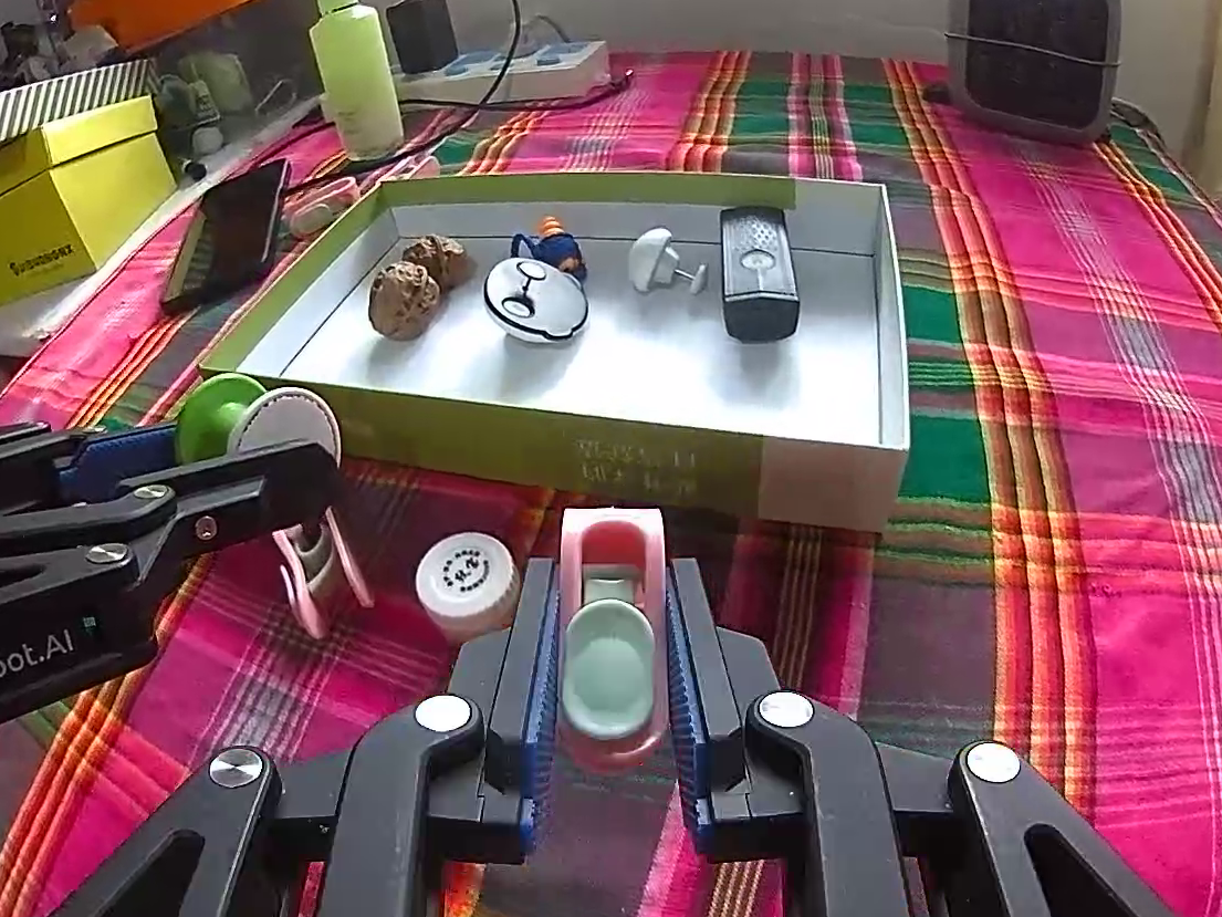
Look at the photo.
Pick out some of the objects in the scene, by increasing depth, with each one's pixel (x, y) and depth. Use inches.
gray rectangular device: [761, 300], 9.0 in
green cardboard box: [653, 402], 9.1 in
white plastic knob: [654, 261], 10.1 in
walnut: [404, 298], 10.2 in
walnut: [445, 259], 11.1 in
black smartphone: [229, 243], 14.4 in
white power strip: [555, 70], 18.3 in

